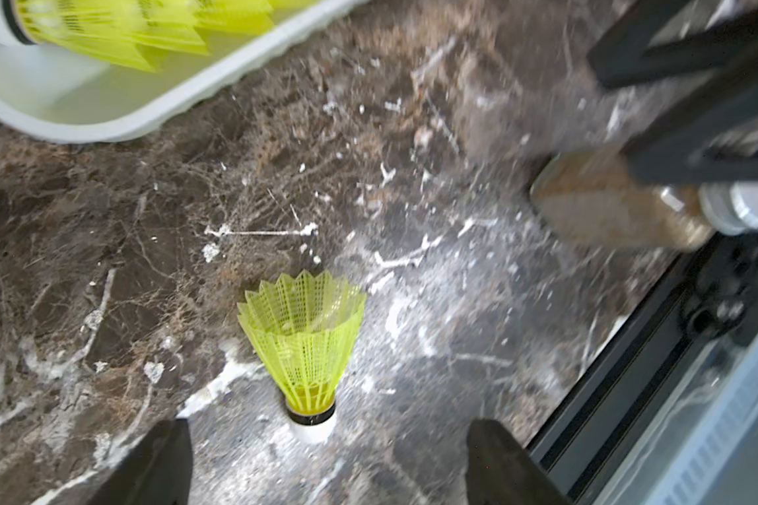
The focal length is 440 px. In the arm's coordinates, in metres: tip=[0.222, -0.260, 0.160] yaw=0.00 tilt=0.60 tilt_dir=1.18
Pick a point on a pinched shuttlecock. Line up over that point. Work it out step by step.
Pinched shuttlecock: at (312, 341)
Where the gripper would land: (258, 317)
Offset right in the picture ≈ 0.024 m
Offset up in the picture ≈ -0.009 m
Picture right, in the arm's axes = (cos(yaw), sin(yaw)) = (cos(0.00), sin(0.00)) = (1.000, 0.000)
Picture up, in the arm's axes = (-sin(yaw), cos(yaw)) = (0.000, 1.000)
Move = offset right × picture right + offset up × picture up = 0.024 × (1.000, 0.000) + (-0.009) × (0.000, 1.000) = (0.024, -0.009) m
Target = tip + move = (0.222, -0.260) + (0.024, -0.009) = (0.246, -0.269) m
Distance to move = √(0.024² + (-0.009)²) = 0.026 m
Lined up to begin with (within 0.02 m)? 0.026 ≥ 0.02, so no
